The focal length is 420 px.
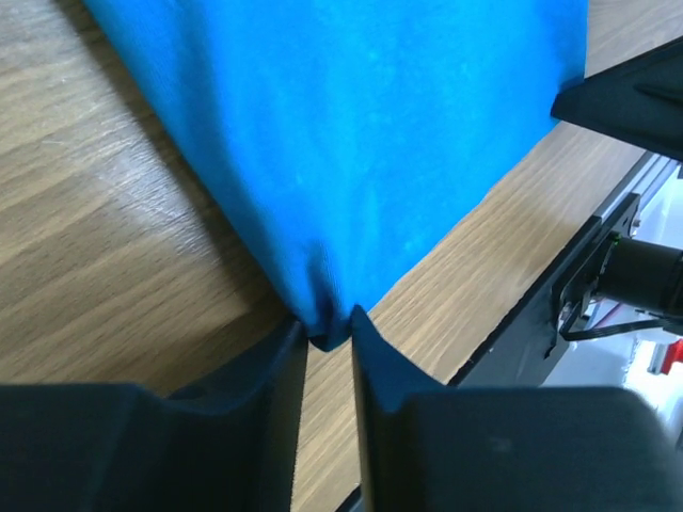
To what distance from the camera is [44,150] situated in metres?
0.086

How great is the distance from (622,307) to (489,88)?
0.404 m

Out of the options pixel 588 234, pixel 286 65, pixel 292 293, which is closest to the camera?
pixel 286 65

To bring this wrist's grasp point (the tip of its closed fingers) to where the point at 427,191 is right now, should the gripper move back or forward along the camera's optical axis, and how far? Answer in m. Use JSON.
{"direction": "forward", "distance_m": 0.022}

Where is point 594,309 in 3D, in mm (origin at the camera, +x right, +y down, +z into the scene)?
(261, 51, 431)

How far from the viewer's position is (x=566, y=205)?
12.47 inches

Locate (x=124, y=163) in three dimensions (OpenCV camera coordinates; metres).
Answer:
(-0.051, -0.023, 0.097)

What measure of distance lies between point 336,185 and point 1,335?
94mm

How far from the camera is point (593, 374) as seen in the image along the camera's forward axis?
0.594 m

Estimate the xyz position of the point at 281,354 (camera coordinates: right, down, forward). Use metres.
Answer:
(-0.015, 0.022, 0.097)

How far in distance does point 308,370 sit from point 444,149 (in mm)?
105

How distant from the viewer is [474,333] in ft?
0.871

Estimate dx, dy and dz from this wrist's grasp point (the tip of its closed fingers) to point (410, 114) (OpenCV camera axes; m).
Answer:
(0.030, -0.072, 0.002)

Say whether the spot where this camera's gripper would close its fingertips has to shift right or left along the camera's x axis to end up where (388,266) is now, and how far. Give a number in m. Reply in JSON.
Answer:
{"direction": "right", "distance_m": 0.024}

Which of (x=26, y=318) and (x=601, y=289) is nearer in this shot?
(x=26, y=318)

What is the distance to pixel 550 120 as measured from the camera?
0.224 m

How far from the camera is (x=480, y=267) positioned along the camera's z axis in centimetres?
24.4

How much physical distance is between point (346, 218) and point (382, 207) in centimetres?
2.0

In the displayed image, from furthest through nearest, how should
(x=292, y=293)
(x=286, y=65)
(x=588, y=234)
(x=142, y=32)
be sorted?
(x=588, y=234) > (x=292, y=293) > (x=286, y=65) > (x=142, y=32)

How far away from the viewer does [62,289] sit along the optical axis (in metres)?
0.096

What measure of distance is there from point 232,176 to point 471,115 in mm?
115

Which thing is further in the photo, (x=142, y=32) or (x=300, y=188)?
(x=300, y=188)

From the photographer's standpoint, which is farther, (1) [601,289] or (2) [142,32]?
(1) [601,289]

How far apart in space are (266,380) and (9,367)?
0.201 ft

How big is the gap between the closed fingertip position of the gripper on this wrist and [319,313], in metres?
0.007

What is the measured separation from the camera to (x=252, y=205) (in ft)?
0.372

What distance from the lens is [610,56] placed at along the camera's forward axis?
29.3cm
